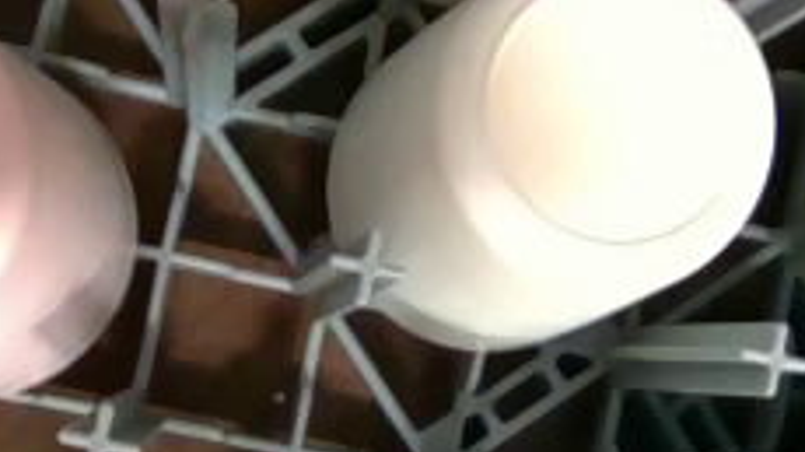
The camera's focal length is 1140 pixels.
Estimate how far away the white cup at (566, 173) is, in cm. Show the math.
True span: about 5.5 cm
Edge pixels: (461, 6), (644, 296)
Span in the image = sqrt((644 - 461)^2 + (296 - 6)^2) = 343 px
Depth = focal length * true span / span in the image = 1140 * 5.5 / 343 = 18.3 cm
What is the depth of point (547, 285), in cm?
18.7
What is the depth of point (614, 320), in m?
0.271
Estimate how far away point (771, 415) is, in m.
0.270
